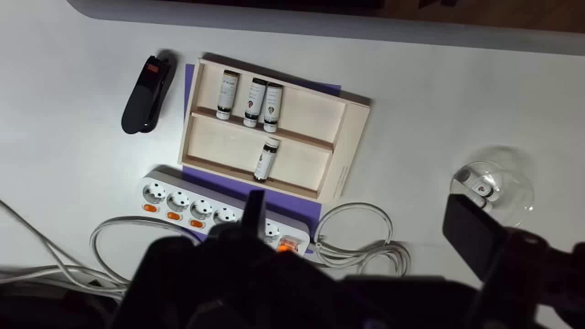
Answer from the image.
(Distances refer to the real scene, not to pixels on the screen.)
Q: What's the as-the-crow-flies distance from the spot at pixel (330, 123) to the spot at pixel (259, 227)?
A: Approximately 0.46m.
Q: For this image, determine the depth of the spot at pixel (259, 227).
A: Approximately 0.13m.
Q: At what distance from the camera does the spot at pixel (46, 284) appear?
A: Approximately 0.71m.
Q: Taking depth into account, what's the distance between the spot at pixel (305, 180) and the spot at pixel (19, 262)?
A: Approximately 0.61m.
